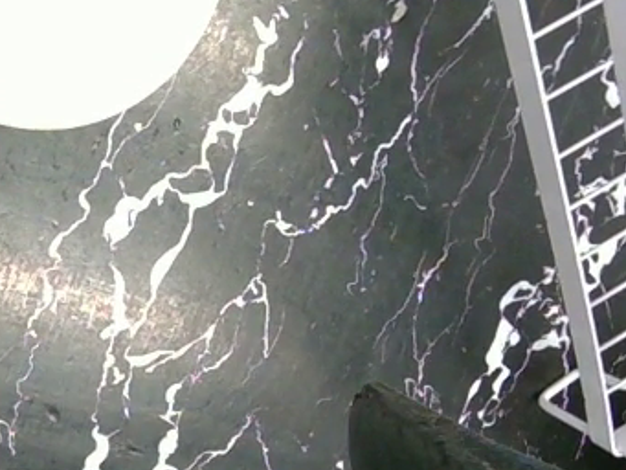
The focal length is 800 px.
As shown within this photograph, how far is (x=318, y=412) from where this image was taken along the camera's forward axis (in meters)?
0.396

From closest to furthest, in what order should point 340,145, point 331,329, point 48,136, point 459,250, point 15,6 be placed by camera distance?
point 15,6 < point 48,136 < point 340,145 < point 331,329 < point 459,250

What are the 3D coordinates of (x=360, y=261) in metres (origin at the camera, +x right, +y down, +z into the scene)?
(0.020, 0.013, 0.384)

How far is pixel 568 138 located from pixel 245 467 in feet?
0.730

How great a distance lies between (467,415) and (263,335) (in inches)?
5.39

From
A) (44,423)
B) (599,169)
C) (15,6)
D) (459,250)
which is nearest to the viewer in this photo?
(15,6)

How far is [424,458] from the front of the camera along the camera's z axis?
0.384ft

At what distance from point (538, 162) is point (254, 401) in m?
0.160

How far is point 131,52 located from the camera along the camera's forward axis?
0.800ft

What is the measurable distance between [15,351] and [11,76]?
0.126 metres

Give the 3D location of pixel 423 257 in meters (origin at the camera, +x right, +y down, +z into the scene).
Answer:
(0.050, 0.012, 0.401)

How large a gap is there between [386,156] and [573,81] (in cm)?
9.7

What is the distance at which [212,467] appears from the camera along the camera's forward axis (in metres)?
0.374

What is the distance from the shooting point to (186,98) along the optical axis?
0.322 m

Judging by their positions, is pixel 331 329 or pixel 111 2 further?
pixel 331 329

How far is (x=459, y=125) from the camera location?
0.391 metres

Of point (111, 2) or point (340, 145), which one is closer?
point (111, 2)

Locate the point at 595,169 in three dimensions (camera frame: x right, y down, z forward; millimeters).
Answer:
(136, -31, 439)

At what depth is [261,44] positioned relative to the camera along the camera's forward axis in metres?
0.332

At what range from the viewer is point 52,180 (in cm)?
30.2

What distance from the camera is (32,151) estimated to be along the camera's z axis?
0.295 meters

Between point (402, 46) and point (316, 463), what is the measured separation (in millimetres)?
202
